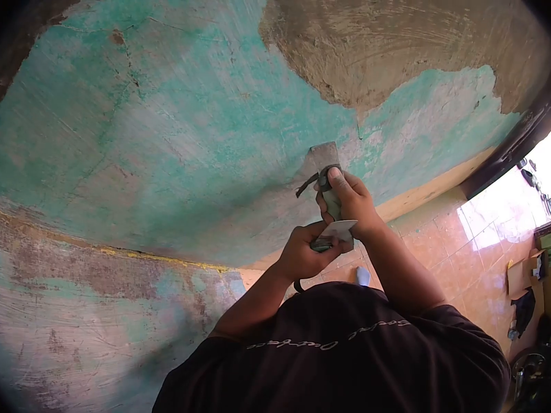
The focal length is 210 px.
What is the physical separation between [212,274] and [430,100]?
711mm

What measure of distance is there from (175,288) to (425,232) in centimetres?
144.2

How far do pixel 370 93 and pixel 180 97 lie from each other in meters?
0.202

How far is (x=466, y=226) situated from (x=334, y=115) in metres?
1.577

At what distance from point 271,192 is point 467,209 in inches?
63.49

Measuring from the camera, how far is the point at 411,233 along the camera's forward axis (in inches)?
46.54

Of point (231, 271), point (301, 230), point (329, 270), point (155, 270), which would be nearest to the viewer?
point (301, 230)

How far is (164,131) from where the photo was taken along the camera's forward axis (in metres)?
0.172

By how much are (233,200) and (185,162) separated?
0.130m

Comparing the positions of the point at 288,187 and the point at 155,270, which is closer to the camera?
the point at 288,187

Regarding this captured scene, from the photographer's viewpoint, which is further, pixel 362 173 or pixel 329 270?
pixel 329 270

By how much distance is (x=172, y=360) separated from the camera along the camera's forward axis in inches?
12.36

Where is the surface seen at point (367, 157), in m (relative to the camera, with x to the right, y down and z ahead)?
(0.169, -0.092, 0.359)

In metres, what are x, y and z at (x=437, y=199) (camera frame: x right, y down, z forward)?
(1.167, -0.059, 1.198)

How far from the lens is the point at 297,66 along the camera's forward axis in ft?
0.511

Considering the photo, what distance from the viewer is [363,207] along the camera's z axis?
0.888 ft

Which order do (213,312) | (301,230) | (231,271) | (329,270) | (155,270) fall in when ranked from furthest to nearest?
(329,270) → (231,271) → (213,312) → (155,270) → (301,230)

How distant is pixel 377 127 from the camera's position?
0.275 m

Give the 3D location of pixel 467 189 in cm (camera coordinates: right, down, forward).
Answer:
(146.8, -14.9, 111.4)

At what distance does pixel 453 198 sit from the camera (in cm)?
116.5

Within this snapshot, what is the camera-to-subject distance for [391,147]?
35.2 cm

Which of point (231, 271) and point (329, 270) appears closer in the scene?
point (231, 271)

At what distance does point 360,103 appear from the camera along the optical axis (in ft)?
0.710
